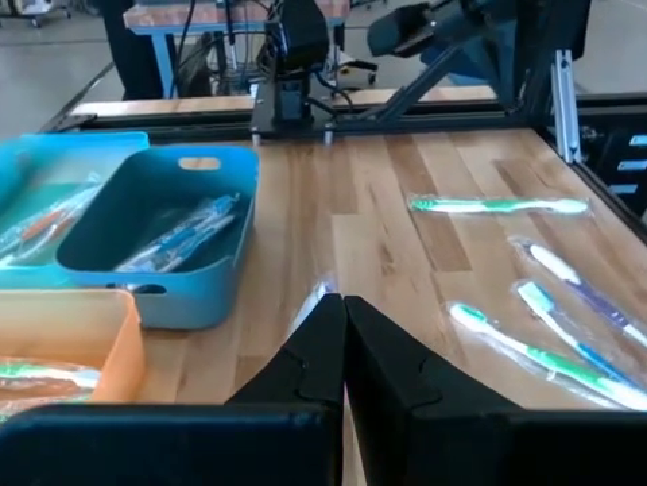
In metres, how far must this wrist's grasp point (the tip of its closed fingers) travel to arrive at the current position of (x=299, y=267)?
0.329

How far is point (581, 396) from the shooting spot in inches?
12.63

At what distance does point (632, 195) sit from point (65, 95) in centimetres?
373.0

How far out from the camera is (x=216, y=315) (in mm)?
364

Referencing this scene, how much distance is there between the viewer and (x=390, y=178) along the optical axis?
56.6 cm

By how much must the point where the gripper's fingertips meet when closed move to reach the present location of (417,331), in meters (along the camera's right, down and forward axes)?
(0.074, 0.054, 0.261)

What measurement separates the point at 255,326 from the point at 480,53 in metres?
0.282

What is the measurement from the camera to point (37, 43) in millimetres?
4376

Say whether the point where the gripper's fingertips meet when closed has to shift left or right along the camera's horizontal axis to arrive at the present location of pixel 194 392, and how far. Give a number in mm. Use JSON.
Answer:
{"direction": "left", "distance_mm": 103}

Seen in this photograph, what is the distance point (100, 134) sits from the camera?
53.5cm

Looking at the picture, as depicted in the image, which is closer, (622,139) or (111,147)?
(111,147)

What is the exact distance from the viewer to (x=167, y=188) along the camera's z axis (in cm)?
49.3

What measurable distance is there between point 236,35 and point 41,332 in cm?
145.4

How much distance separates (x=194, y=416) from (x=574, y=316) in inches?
16.21

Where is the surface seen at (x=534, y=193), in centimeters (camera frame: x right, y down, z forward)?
(25.1, -5.9, 53.2)

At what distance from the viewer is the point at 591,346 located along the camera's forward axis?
35.3 cm

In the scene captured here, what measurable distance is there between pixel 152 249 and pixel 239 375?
0.472 feet

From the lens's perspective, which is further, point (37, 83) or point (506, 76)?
point (37, 83)

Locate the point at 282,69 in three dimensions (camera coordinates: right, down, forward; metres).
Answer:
(-0.057, -0.238, 0.599)

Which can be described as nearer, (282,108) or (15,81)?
(282,108)

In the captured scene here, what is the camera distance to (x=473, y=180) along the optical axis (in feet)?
1.840

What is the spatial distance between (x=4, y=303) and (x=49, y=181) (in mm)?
294

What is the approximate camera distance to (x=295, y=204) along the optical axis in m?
0.526

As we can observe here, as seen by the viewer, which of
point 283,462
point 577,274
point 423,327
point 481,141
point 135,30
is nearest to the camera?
point 283,462

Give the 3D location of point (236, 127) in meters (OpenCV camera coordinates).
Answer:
(-0.133, -0.175, 0.658)

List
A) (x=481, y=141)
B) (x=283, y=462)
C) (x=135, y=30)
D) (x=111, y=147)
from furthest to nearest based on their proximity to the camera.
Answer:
(x=135, y=30), (x=481, y=141), (x=111, y=147), (x=283, y=462)

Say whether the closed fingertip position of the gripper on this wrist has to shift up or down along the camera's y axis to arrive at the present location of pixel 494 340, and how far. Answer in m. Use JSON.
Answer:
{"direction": "down", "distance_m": 0.060}
